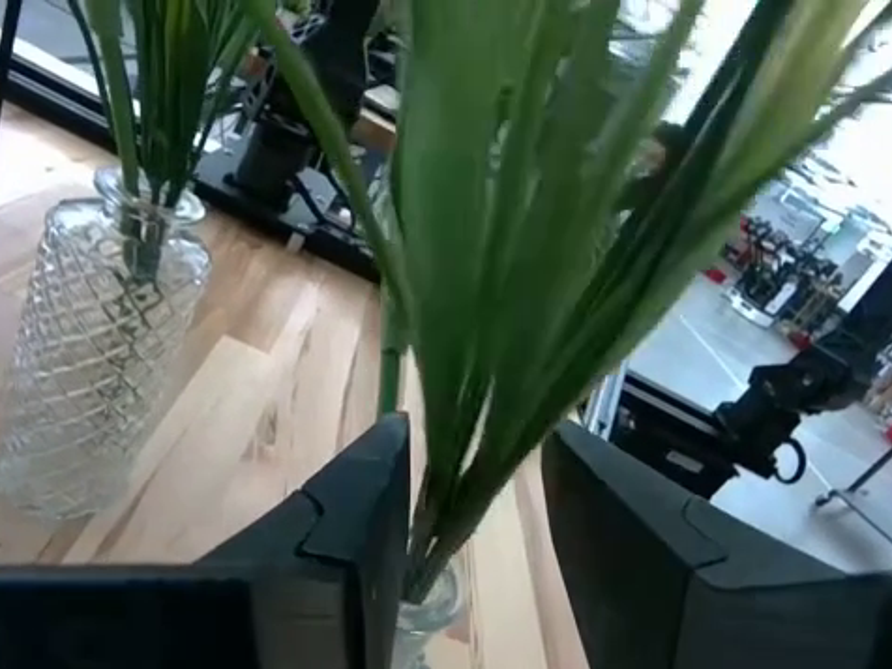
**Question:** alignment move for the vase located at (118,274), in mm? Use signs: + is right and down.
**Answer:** -113, -8

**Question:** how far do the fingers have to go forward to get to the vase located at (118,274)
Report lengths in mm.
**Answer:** 99

